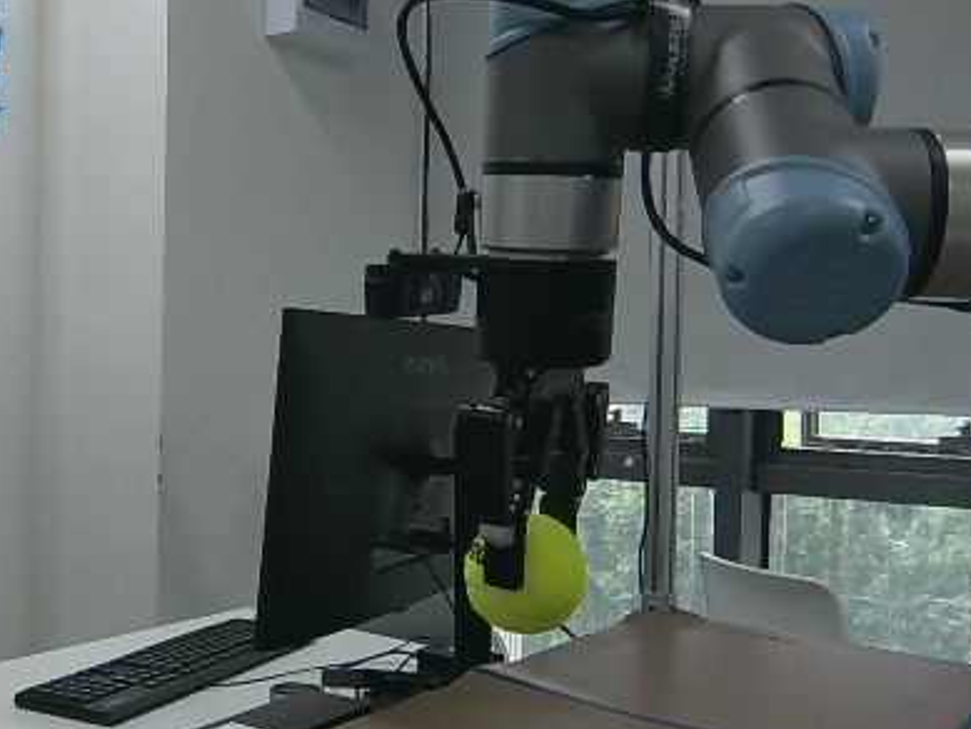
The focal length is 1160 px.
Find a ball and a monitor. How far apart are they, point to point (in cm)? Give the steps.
Ball: pixel (550, 595), depth ≈ 61.9 cm
Monitor: pixel (373, 388), depth ≈ 118.0 cm
Offset across the image ≈ 14.9 cm
Depth offset = 118.0 − 61.9 = 56.1 cm
Distance = √(offset across the image² + depth offset²) = √(14.9² + 56.1²) = 58.0 cm
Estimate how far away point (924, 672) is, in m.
1.158
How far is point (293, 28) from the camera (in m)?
2.705
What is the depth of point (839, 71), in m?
0.572
